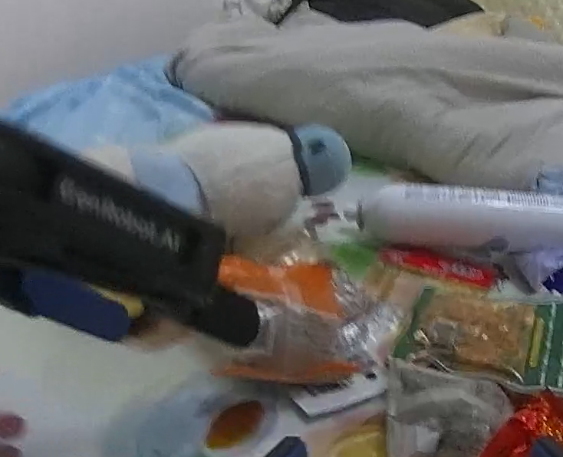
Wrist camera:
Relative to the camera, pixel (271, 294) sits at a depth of 34.9 centimetres.
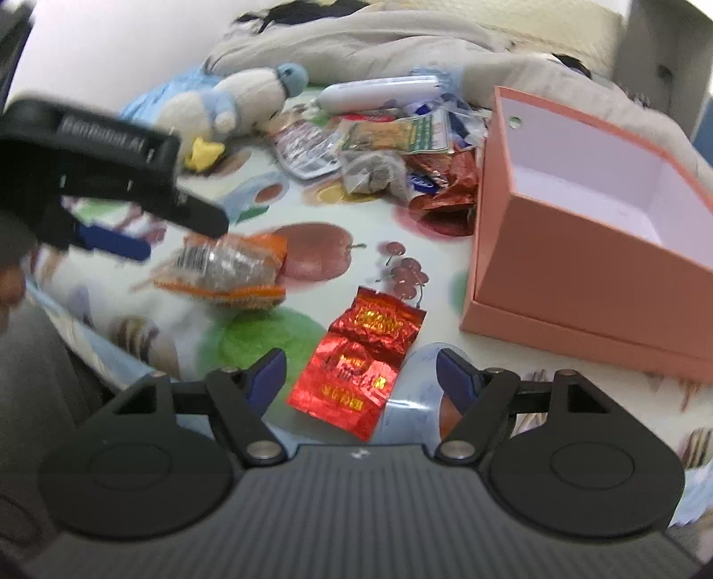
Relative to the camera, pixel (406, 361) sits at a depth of 22.3 centimetres.
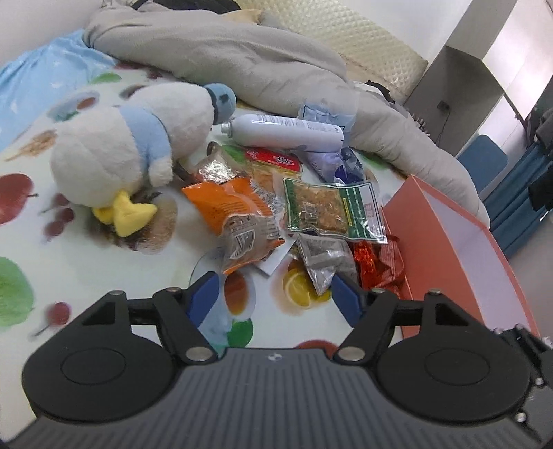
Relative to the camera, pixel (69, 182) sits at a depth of 17.3 centimetres.
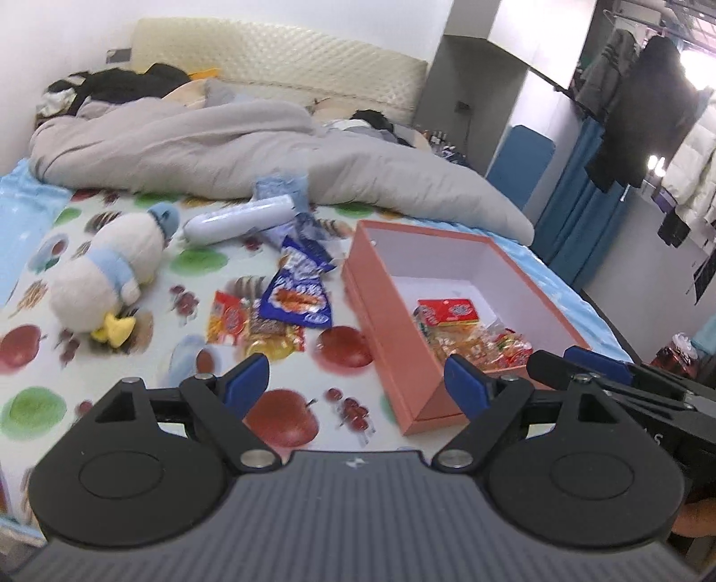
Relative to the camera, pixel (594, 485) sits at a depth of 4.2 centimetres.
